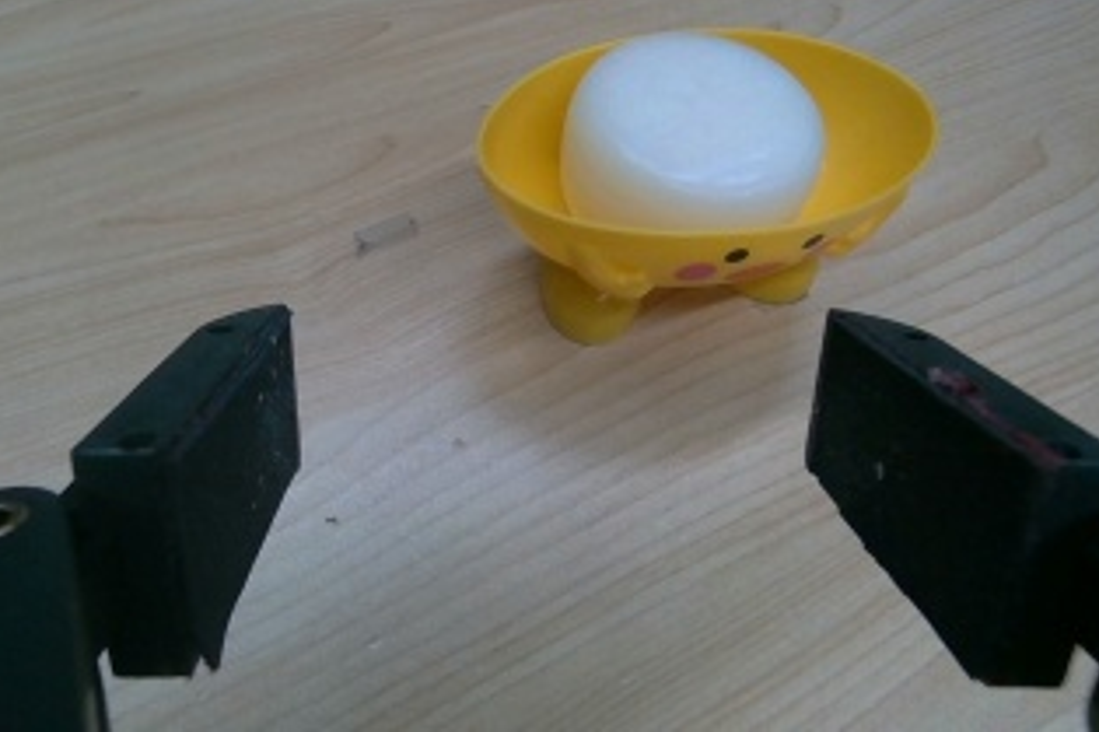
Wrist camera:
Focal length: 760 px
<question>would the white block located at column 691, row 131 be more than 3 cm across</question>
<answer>yes</answer>
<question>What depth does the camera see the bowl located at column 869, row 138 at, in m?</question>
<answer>0.214 m</answer>
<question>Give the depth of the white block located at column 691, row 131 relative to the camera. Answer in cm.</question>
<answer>18.4 cm</answer>
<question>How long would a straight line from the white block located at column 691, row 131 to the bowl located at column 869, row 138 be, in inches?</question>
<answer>2.6 in</answer>
